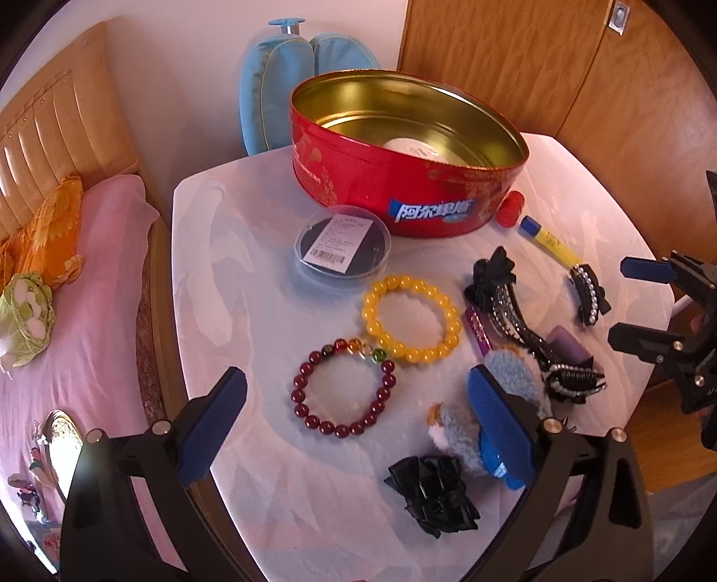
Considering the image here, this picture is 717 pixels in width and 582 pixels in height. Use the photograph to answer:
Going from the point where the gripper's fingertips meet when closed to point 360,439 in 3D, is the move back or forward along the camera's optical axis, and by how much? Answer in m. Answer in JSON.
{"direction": "forward", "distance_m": 0.035}

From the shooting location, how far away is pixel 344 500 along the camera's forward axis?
14.3 cm

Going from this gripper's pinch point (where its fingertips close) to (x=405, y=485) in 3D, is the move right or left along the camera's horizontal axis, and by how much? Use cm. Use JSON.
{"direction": "right", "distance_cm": 3.1}

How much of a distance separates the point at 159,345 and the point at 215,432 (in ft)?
2.445

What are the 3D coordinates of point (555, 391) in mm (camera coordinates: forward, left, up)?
(165, -158, -77)

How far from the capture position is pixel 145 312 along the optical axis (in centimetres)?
59.1

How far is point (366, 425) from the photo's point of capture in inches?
6.51

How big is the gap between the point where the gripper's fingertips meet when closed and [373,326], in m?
0.069

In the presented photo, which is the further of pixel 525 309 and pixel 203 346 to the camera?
pixel 525 309

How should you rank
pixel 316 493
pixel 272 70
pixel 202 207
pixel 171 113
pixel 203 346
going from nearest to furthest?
1. pixel 316 493
2. pixel 203 346
3. pixel 202 207
4. pixel 272 70
5. pixel 171 113

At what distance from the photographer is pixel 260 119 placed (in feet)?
1.723

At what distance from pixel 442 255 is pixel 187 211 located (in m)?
0.270

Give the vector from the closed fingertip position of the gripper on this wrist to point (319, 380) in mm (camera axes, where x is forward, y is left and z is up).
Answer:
(52, 25, -25)

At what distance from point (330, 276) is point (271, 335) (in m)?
0.062

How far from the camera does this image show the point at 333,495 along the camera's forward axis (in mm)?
144

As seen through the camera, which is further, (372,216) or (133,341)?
(133,341)

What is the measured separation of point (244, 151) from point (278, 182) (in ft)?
3.004

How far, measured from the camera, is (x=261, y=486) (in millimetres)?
142

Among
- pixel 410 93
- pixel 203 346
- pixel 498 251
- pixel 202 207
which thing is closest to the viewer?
pixel 203 346

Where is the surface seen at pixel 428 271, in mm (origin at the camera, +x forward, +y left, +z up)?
(234, -64, 19)

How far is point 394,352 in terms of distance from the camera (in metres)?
0.190

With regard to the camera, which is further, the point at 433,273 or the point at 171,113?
the point at 171,113

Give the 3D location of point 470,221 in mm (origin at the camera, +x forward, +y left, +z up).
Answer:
(242, -110, 70)

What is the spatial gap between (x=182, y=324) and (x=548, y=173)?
564 millimetres

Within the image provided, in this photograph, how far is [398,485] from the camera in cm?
13.9

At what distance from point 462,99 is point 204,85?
871 mm

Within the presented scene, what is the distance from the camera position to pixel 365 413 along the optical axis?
0.568 feet
